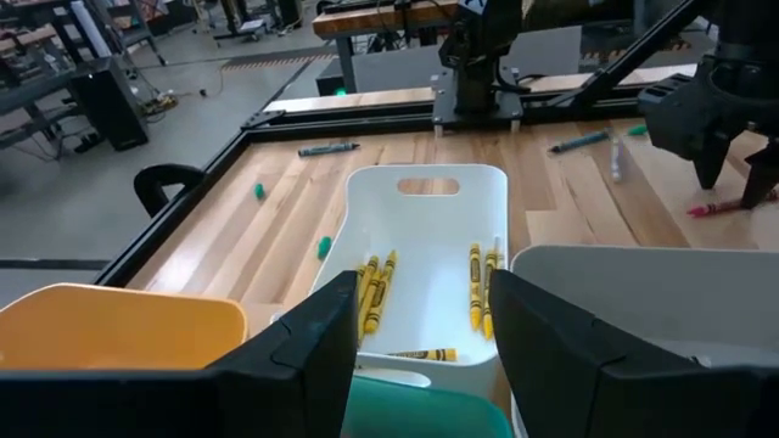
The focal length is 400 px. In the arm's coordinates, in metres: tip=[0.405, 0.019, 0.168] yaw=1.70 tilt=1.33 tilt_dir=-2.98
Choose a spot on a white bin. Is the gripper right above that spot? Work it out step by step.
White bin: pixel (419, 274)
Where the gripper would land: below the image
Gap right in the image ~ -0.010 m
Gap up in the image ~ 0.194 m
Image right, in the arm's axes = (cos(yaw), sin(yaw)) = (cos(1.70), sin(1.70)) = (-0.129, 0.992)
Image up, in the arm's axes = (-sin(yaw), cos(yaw)) = (-0.992, -0.129)
Move = gap right * image right + gap up * image up = -0.010 * (-0.129, 0.992) + 0.194 * (-0.992, -0.129) = (-0.191, -0.035) m
Goal = tip + move = (0.405, 0.019) + (-0.191, -0.035) = (0.214, -0.016) m
Distance to move = sqrt((-0.191)**2 + (-0.035)**2) = 0.194 m
Lined up (within 0.02 m)? 0.194 >= 0.02, so no
